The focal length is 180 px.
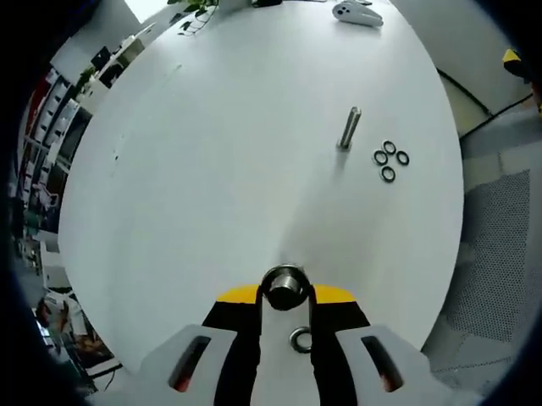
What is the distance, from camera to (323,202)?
175 millimetres

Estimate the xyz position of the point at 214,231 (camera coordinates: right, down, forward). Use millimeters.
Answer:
(-73, 27, 183)

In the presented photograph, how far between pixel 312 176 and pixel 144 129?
1.035ft

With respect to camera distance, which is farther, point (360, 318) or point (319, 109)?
point (319, 109)

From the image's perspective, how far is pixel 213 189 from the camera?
7.58 inches

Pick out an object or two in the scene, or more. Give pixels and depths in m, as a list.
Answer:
- threaded stud [349,128]: 0.146 m
- round white table [212,169]: 0.197 m

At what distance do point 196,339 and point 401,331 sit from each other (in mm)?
214

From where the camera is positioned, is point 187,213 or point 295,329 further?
point 187,213

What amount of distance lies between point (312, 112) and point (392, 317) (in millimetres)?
257

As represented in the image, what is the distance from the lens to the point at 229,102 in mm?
217

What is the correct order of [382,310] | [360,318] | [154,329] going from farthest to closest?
[154,329] > [382,310] > [360,318]

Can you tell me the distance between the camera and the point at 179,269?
18.0cm

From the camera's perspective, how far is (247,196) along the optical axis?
0.609 ft

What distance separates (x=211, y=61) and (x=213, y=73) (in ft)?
0.194

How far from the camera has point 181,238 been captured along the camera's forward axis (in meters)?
0.187

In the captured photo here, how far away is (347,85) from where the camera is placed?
0.658ft

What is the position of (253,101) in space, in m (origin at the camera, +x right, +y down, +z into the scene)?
(-0.039, -0.141, 0.211)

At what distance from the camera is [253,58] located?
9.27 inches
